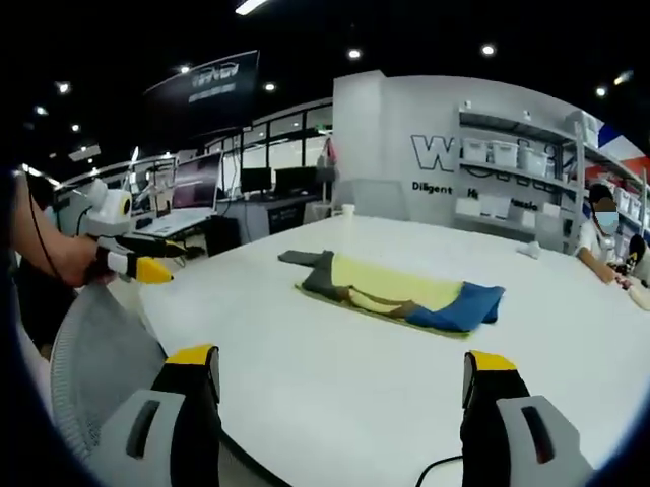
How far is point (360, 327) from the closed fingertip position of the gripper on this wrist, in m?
0.226

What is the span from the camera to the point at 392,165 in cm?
262.5

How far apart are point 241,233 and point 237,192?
0.721 m

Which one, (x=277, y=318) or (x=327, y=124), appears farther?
(x=327, y=124)

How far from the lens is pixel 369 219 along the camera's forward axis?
1.176 metres

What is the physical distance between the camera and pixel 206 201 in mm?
691

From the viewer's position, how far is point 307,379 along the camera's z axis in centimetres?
23.8

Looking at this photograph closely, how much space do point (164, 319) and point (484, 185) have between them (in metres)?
2.965

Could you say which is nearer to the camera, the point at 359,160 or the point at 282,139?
the point at 359,160

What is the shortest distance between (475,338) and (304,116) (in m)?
4.451

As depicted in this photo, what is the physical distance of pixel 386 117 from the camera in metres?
2.415

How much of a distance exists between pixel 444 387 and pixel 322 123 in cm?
418.2

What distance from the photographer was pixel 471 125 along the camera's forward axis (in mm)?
1817

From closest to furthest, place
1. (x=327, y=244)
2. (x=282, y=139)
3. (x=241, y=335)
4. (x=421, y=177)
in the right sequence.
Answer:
(x=241, y=335), (x=327, y=244), (x=421, y=177), (x=282, y=139)

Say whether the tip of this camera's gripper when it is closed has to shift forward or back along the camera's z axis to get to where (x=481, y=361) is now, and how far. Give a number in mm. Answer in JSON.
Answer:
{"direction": "back", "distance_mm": 52}

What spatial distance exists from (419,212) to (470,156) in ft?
3.543

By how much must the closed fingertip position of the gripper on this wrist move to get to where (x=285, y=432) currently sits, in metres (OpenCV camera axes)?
(-0.065, 0.133, 0.037)

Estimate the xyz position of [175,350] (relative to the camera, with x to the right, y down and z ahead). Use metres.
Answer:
(-0.266, 0.158, 0.253)

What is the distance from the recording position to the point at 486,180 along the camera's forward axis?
6.750 ft

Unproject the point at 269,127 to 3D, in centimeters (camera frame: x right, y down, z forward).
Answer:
(-150.2, -284.0, 402.7)

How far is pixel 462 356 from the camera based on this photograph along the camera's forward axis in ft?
0.835

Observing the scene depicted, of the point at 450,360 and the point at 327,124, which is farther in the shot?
the point at 327,124

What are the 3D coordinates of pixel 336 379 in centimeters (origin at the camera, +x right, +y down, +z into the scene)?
(0.0, 15.9, 24.0)

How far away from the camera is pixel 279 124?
153.01 inches

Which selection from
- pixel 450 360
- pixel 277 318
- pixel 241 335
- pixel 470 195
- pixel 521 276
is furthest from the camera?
pixel 470 195

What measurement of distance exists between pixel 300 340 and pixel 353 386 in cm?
11.6

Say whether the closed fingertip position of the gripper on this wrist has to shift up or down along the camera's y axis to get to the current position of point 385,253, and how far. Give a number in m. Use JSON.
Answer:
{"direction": "up", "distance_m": 0.060}
